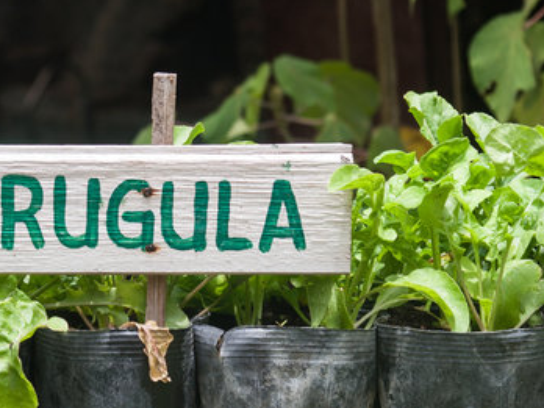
Operator: Find the distance between the arugula plant located at (457,221) and the wooden stake located at (161,139).
Robot: In the real scene, the arugula plant located at (457,221) and the wooden stake located at (161,139) are separated by 0.213 m, point to point.
Operator: Depth to the wooden stake, please.
Robot: The distance from the camera to the wooden stake comes out to 1.177 m.
